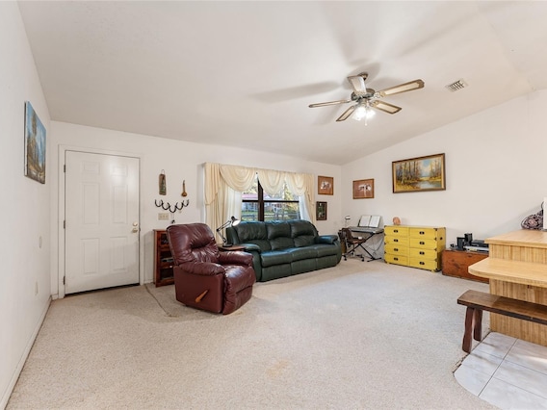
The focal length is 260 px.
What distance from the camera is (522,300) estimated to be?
2.22 metres

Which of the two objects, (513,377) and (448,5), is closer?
(513,377)

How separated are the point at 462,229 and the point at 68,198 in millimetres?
6555

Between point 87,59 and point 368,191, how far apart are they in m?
5.77

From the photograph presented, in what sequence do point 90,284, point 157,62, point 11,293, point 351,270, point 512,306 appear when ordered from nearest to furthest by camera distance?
point 11,293 < point 512,306 < point 157,62 < point 90,284 < point 351,270

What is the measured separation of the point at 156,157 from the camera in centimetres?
426

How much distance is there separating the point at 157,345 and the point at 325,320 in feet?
5.41

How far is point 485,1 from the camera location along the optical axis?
232 centimetres

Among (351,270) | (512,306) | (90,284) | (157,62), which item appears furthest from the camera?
(351,270)

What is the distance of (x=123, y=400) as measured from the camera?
161 cm

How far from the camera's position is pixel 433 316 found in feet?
9.44

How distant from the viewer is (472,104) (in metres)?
4.37

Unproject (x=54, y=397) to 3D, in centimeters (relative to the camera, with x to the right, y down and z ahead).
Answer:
(-140, 123, 165)

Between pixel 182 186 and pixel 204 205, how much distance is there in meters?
0.50

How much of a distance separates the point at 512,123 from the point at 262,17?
183 inches

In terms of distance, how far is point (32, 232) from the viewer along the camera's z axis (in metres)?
2.35

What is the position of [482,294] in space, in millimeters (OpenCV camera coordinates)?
(1866, 803, 2325)

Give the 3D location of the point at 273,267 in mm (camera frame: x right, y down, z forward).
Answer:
(-10, 1025, 4273)

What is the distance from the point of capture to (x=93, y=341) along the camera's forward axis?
7.65 feet

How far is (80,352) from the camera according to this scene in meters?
2.15

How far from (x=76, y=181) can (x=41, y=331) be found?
6.52ft

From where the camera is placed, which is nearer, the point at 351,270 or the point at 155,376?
the point at 155,376

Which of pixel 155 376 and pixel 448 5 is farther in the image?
pixel 448 5
